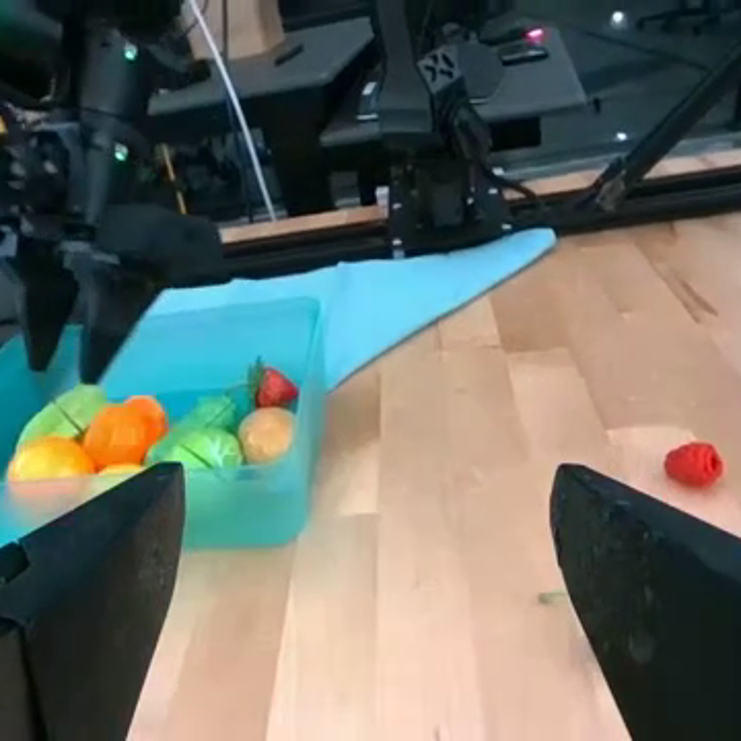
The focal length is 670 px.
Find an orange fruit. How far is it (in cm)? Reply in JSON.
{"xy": [120, 441], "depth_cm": 43.6}
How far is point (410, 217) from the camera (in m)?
0.68
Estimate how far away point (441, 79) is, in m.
0.60
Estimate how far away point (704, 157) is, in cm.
71.5
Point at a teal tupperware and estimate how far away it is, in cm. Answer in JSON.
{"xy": [184, 361], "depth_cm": 52.6}
